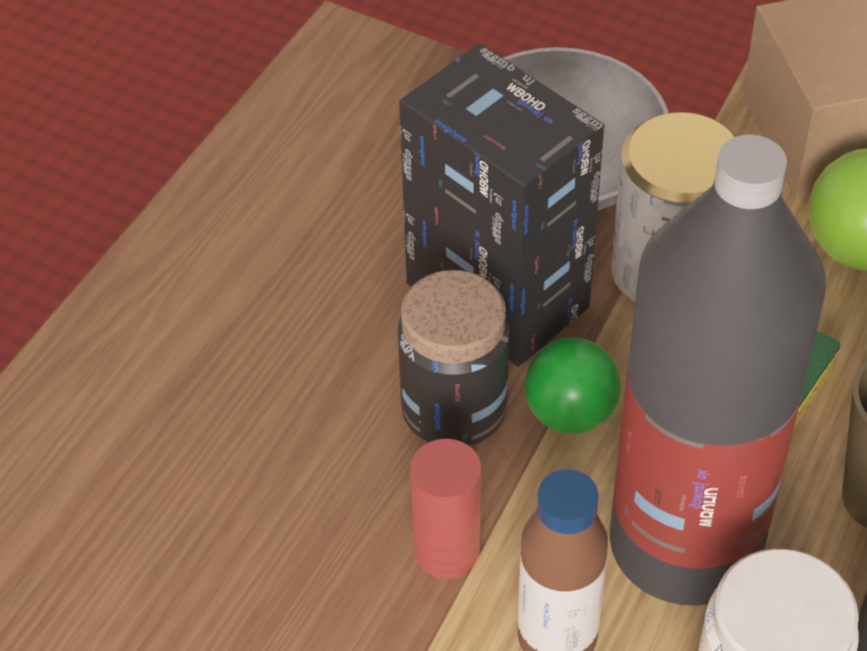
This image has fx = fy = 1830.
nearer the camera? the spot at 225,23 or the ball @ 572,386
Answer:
ball @ 572,386
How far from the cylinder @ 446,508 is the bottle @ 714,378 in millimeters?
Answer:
189
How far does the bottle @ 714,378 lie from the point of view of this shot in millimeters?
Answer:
857
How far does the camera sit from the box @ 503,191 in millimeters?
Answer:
1019
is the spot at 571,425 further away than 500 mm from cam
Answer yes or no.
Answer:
Yes.
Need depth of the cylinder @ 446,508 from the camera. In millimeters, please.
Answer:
978
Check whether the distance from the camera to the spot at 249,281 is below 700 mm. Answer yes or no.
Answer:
No.
